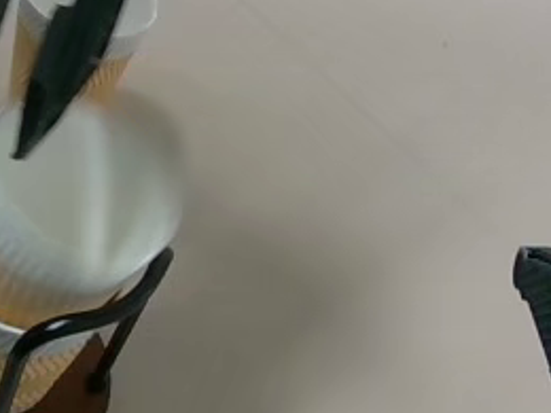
Question: Which one is more distant from the lens: the point at (301, 149) or the point at (282, 411)? Reply in plain English.
Answer: Depth comparison of the point at (301, 149) and the point at (282, 411): the farther is the point at (301, 149).

Question: Relative to the camera, is the point at (367, 176) farther off than the point at (73, 60)?
Answer: yes

Question: am i right that the point at (85, 193) is further from camera than the point at (405, 227)
Answer: no

Question: The point at (416, 130) is how far from the camera? Reply in plain English.
Answer: From the viewpoint of this photo, the point at (416, 130) is 23.1 inches away.

